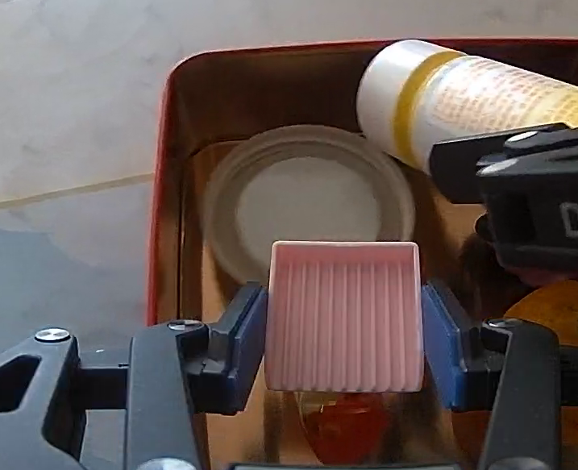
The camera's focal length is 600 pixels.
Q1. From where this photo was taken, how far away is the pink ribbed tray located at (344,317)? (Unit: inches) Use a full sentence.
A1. Seen from the camera, the pink ribbed tray located at (344,317) lies at a depth of 6.0 inches.

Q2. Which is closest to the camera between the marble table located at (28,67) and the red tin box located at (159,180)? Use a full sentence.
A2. Comparing the marble table located at (28,67) and the red tin box located at (159,180), the smaller distance from the camera belongs to the red tin box.

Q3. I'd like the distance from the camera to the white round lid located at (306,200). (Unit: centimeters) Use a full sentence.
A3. From the lens, the white round lid located at (306,200) is about 20.4 centimeters away.

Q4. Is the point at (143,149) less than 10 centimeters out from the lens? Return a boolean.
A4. False

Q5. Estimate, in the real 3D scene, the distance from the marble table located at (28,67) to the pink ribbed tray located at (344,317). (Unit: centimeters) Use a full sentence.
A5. The marble table located at (28,67) and the pink ribbed tray located at (344,317) sit about 24.1 centimeters from each other.

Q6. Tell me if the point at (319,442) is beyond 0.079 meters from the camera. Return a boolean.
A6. True

